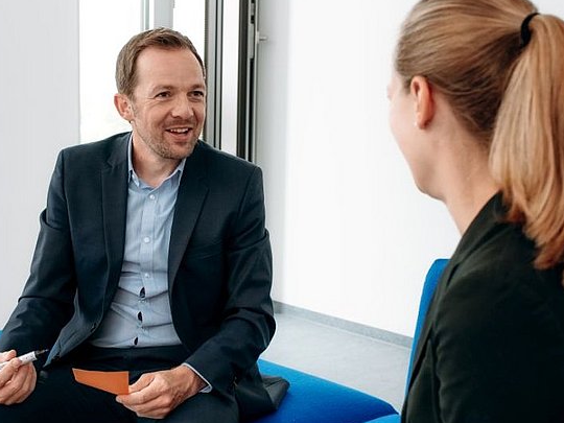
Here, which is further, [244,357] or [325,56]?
[325,56]

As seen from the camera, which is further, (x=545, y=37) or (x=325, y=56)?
(x=325, y=56)

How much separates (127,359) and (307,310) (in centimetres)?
271

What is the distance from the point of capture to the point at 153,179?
215 cm

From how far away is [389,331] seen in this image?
4.30 metres

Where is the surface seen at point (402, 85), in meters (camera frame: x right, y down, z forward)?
(0.15, -0.15, 1.04)

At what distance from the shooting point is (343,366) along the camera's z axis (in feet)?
12.7

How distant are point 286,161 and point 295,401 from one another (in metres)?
2.69

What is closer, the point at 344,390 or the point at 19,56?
the point at 344,390

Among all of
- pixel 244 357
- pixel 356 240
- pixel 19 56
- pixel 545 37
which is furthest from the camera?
pixel 356 240

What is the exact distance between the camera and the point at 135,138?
7.20 feet

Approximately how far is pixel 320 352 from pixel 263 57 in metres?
1.65

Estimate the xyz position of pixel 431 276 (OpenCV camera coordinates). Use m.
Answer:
(0.32, 0.14, 1.82)

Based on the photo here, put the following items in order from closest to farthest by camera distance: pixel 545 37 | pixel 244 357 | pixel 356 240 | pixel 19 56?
1. pixel 545 37
2. pixel 244 357
3. pixel 19 56
4. pixel 356 240

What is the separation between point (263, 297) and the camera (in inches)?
81.6

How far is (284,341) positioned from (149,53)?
2.44 m

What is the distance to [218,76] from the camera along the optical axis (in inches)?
185

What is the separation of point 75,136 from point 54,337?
5.48 feet

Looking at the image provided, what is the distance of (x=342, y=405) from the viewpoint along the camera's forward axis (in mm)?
2069

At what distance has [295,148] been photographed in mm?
4602

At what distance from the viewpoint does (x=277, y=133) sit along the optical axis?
468cm

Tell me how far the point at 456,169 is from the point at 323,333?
11.5 ft

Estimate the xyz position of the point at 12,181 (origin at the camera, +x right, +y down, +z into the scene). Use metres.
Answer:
(-1.16, -0.13, 3.68)
